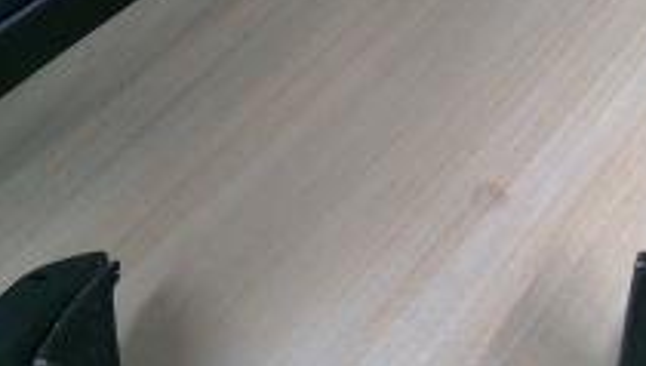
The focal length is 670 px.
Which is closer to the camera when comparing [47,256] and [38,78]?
[47,256]

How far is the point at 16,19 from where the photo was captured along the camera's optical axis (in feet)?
0.418

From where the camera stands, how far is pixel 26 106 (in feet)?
0.426

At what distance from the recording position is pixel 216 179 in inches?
4.81

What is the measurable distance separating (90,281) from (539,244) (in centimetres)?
7.5

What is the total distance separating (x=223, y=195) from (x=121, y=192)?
1.8cm

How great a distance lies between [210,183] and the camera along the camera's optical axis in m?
0.122

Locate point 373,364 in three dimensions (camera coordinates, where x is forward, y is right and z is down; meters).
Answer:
(0.103, 0.008, 0.029)

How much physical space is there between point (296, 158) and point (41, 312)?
0.202ft

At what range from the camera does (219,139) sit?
127 mm

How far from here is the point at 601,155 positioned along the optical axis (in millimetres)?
128

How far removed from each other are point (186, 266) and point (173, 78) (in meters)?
0.042

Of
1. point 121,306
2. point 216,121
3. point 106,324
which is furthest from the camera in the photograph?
point 216,121

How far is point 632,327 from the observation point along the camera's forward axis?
84 mm

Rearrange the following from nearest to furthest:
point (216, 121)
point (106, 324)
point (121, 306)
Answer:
point (106, 324) < point (121, 306) < point (216, 121)

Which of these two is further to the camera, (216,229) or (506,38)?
(506,38)

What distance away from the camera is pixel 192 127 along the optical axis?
0.422 ft

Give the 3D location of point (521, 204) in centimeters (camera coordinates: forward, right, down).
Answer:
(12.1, 3.6, 0.4)

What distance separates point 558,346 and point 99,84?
0.321ft

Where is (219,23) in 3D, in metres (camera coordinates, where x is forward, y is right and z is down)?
(0.144, -0.022, -0.033)

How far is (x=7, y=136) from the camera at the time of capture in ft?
0.413

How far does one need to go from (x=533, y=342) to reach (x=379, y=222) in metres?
0.033

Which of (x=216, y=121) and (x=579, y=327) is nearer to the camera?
(x=579, y=327)
